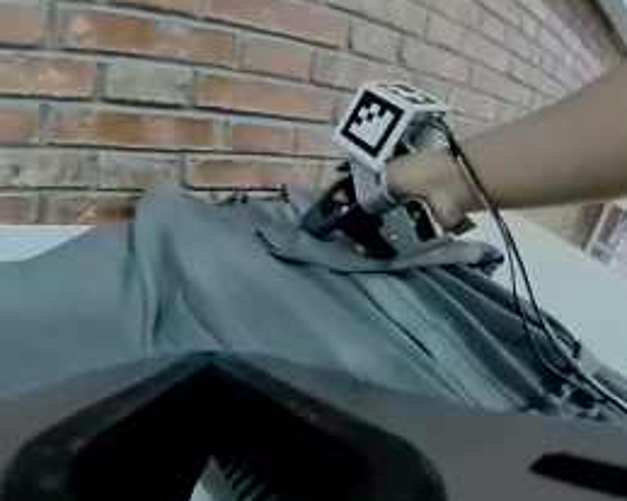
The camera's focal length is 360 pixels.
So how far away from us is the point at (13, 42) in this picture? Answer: 26.0 centimeters
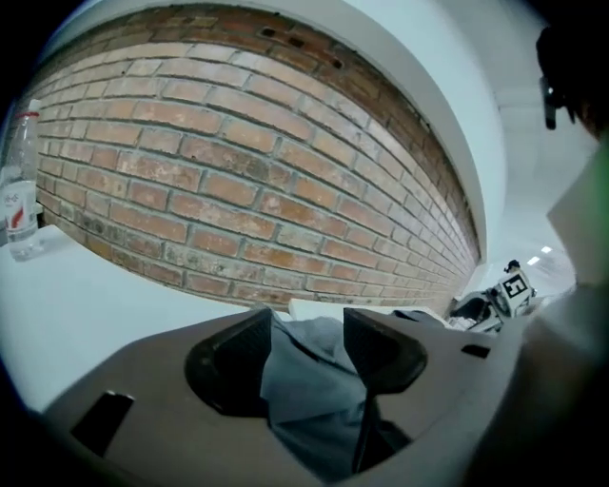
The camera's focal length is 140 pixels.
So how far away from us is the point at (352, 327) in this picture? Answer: 8.0 centimeters
